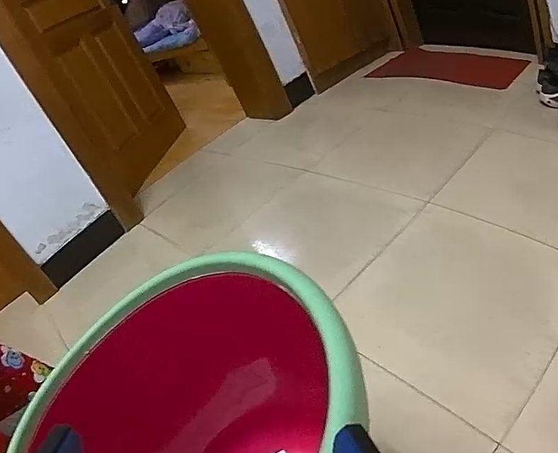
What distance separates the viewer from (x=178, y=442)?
1.196 feet

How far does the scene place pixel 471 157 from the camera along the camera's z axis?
1.284 metres

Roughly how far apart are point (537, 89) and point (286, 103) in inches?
44.91

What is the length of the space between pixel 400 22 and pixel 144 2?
2669 mm

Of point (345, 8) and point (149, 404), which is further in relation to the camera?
point (345, 8)

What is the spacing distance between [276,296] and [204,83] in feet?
10.341

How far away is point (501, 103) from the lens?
1.506 metres

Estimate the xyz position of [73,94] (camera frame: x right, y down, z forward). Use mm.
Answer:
(-783, -566, 1540)

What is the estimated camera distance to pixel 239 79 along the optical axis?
6.758 ft

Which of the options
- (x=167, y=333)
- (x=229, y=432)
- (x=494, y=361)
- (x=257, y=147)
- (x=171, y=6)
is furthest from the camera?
(x=171, y=6)

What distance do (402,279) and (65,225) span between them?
3.929 ft

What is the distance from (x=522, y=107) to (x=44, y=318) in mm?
1965

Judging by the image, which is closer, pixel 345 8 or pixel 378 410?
pixel 378 410

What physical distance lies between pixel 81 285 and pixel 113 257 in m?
0.161

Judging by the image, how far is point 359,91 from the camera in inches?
78.17

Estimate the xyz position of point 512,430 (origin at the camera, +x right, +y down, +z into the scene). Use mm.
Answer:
(413, 312, 596)

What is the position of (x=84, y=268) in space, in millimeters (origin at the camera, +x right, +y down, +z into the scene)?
(-743, 144, 1541)

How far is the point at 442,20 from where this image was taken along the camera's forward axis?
214.5cm

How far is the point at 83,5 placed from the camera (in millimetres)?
1761

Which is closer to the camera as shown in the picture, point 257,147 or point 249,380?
point 249,380

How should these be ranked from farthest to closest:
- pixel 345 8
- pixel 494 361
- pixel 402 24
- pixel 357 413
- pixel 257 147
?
pixel 402 24 → pixel 345 8 → pixel 257 147 → pixel 494 361 → pixel 357 413

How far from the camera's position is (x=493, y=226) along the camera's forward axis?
100.9cm

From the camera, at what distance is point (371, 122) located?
1676mm
